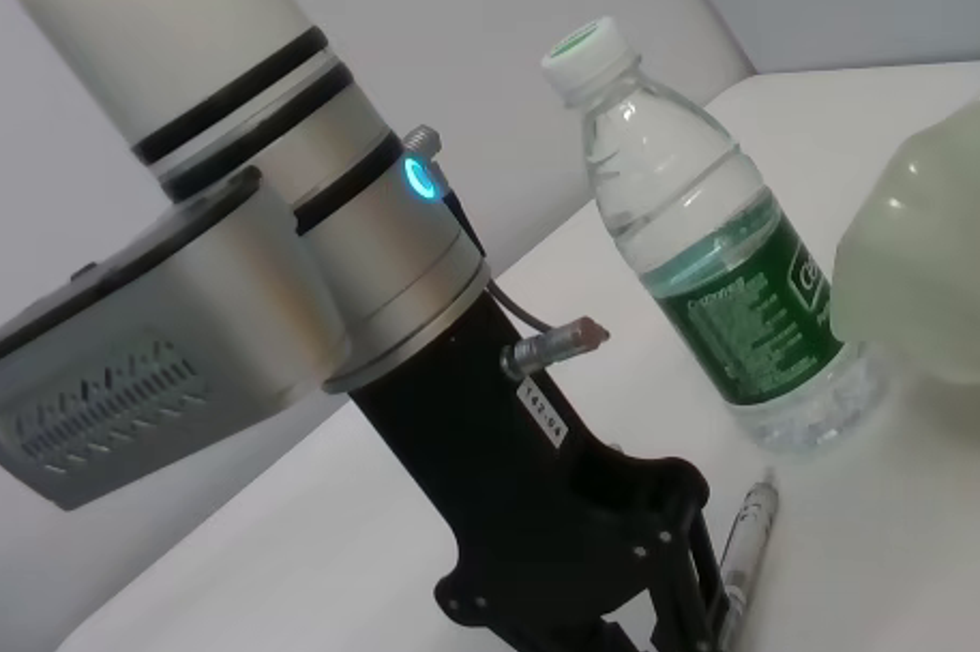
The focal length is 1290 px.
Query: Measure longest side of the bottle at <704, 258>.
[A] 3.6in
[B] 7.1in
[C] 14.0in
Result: [B]
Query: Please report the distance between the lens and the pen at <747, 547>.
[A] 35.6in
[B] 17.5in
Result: [B]
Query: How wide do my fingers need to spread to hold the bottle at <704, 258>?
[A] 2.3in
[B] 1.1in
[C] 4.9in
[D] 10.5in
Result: [A]
